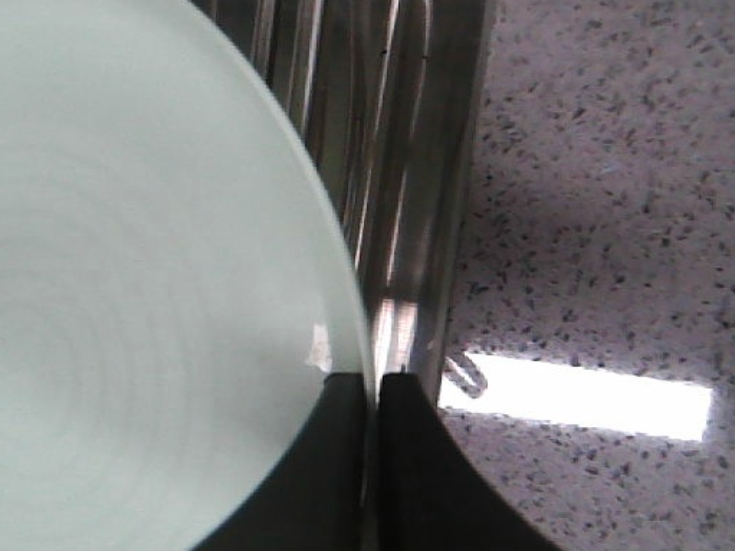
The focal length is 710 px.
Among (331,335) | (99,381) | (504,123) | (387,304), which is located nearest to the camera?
(331,335)

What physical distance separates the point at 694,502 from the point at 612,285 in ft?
0.198

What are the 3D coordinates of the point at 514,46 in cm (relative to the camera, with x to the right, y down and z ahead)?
(3.5, -5.5, 16.9)

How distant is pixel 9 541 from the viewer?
15.9 cm

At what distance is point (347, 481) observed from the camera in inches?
3.34

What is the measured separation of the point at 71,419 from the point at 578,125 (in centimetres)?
13.3

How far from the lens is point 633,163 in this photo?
0.173 m

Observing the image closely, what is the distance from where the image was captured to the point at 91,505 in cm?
15.4

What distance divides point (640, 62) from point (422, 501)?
0.131m

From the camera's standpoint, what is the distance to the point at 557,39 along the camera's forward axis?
0.552 ft

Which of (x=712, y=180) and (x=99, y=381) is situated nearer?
(x=99, y=381)

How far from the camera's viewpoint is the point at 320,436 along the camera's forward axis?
95 millimetres

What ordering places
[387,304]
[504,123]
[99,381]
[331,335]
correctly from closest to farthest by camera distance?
[331,335]
[99,381]
[504,123]
[387,304]

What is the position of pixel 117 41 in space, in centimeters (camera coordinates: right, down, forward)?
(-4.9, -4.6, 13.8)

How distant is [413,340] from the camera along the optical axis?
0.193m

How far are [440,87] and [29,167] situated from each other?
10.4 centimetres

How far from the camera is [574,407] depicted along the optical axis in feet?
0.595

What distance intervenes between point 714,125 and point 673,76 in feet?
0.051

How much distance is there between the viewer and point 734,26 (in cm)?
16.9

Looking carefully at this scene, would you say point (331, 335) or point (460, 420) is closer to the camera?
point (331, 335)

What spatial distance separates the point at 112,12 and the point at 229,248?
0.051 metres

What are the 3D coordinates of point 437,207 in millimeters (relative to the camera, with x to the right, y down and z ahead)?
(18, -17, 182)

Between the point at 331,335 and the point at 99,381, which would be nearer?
the point at 331,335
